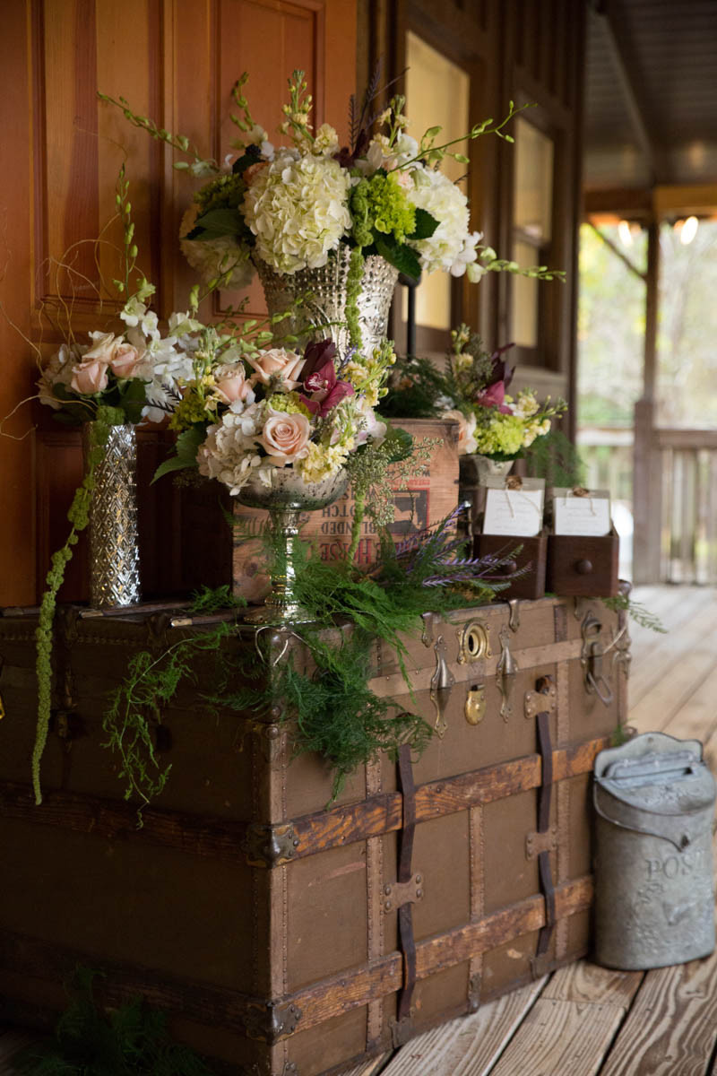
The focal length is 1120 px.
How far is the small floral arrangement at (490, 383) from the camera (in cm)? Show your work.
Edges: (465, 326), (465, 452)
Physical size: about 29.2 cm
Apparent size = 452 - 326 = 126 px
Depth = focal length * physical size / apparent size = 1120 * 29.2 / 126 = 259.6 cm
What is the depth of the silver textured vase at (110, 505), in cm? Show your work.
Edges: (114, 426), (117, 608)
Physical size: about 34.5 cm
Apparent size = sqrt((117 - 114)^2 + (608 - 426)^2) = 182 px
Depth = focal length * physical size / apparent size = 1120 * 34.5 / 182 = 212.3 cm
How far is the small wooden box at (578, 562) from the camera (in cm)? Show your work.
Edges: (546, 562), (618, 562)
Physical size: about 15.3 cm
Apparent size = 618 - 546 = 72 px
Depth = focal length * physical size / apparent size = 1120 * 15.3 / 72 = 238.0 cm
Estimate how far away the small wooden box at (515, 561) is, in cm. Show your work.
Edges: (473, 557), (546, 557)
Physical size: about 15.3 cm
Apparent size = 546 - 473 = 73 px
Depth = focal length * physical size / apparent size = 1120 * 15.3 / 73 = 234.7 cm
